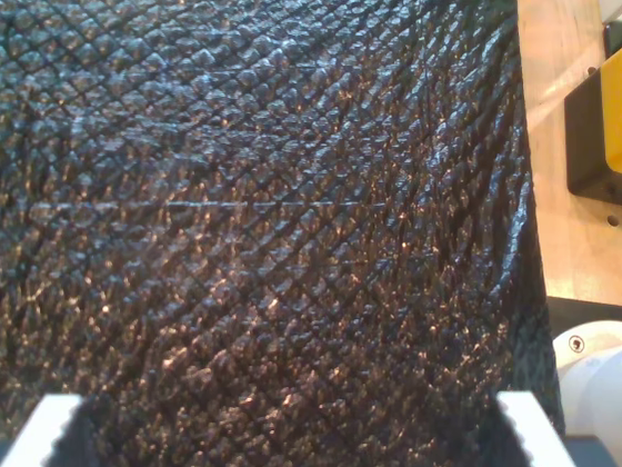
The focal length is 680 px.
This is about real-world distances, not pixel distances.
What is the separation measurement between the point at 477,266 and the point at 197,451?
0.415 feet

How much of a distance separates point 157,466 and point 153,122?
121 millimetres

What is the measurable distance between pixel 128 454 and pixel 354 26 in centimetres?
19.8

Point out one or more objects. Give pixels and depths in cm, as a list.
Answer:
- yellow-and-black box [617, 125]: 36.6 cm

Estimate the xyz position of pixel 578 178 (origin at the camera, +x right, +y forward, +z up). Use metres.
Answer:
(0.153, 0.393, 0.032)

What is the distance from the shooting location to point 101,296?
22.1 cm

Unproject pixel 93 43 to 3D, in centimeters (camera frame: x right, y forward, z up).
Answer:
(-8.3, 25.9, 7.2)

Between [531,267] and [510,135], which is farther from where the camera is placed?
[510,135]

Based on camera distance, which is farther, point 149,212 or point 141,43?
point 141,43

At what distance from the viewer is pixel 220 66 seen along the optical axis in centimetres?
27.0

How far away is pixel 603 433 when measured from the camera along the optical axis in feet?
0.995

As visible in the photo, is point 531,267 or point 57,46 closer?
point 57,46

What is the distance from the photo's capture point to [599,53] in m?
0.441

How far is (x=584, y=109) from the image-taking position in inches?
15.61

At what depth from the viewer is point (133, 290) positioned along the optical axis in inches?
8.84

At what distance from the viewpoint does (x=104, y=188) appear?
236 millimetres

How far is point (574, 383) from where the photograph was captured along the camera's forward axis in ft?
1.134
